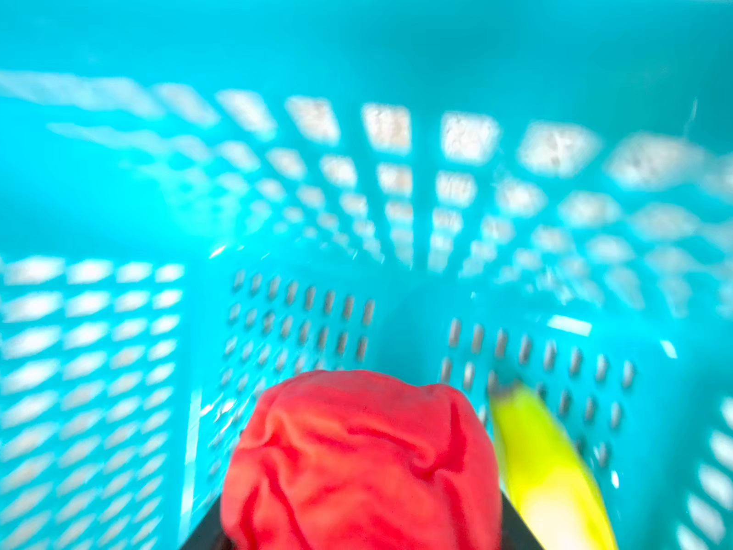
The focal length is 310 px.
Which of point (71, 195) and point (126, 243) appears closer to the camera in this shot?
point (71, 195)

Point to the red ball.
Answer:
(360, 457)

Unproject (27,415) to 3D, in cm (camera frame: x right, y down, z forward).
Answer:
(-11.0, 4.3, 9.8)

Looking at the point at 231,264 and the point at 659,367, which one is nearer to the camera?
the point at 659,367

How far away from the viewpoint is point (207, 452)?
15.5 cm

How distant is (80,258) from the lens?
0.344 ft

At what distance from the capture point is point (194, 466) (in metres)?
0.156

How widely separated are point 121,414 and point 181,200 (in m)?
0.089

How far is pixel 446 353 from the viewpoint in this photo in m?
0.128

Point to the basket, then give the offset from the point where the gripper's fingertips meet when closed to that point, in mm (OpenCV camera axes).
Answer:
(84, 333), offset (-100, -36, 18)

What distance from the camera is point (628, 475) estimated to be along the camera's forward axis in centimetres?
11.2

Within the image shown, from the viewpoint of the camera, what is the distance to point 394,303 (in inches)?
5.22

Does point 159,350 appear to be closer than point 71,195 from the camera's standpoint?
No

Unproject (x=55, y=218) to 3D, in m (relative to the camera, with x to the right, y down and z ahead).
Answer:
(-0.094, -0.016, 0.094)

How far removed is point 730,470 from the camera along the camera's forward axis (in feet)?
0.293

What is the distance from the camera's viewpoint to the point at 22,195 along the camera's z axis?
0.085 m

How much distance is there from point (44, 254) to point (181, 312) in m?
0.051

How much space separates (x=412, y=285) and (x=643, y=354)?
0.287 feet
